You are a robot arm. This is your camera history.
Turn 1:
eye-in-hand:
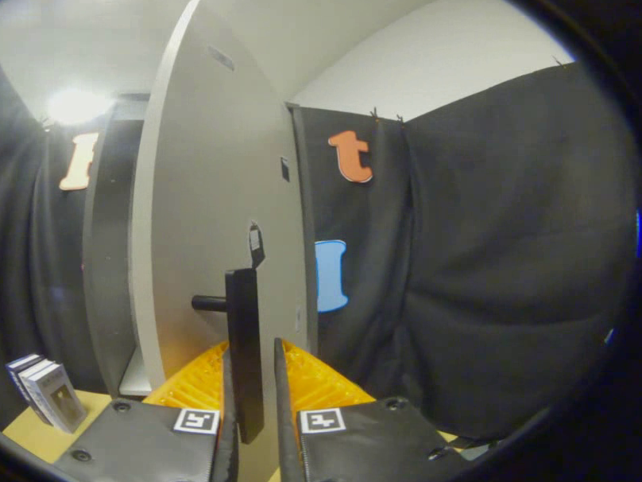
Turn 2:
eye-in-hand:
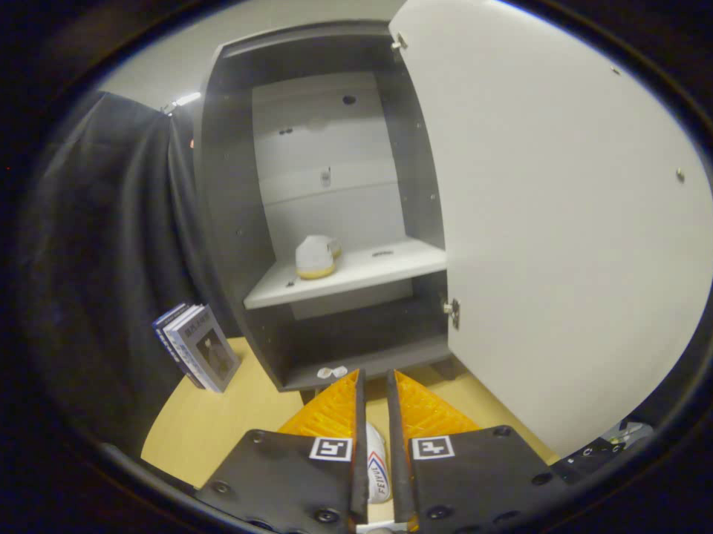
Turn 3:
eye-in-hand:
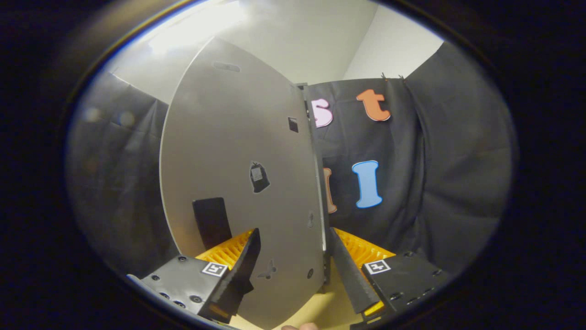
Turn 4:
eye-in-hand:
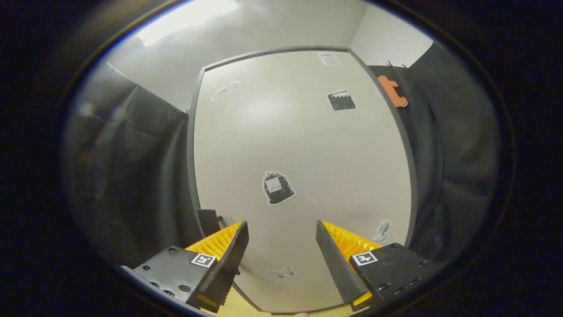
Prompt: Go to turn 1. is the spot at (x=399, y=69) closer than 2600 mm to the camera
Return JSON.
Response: {"estimate": true}

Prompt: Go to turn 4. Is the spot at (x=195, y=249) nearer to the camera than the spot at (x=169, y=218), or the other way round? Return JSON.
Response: {"estimate": "spot at (x=195, y=249)"}

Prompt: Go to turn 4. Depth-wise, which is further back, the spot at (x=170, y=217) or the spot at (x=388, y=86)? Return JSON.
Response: {"estimate": "spot at (x=388, y=86)"}

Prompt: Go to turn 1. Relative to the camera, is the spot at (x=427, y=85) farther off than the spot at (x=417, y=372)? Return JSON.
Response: {"estimate": true}

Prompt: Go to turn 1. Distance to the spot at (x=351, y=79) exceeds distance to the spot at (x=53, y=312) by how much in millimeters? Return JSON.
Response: {"estimate_mm": 1093}

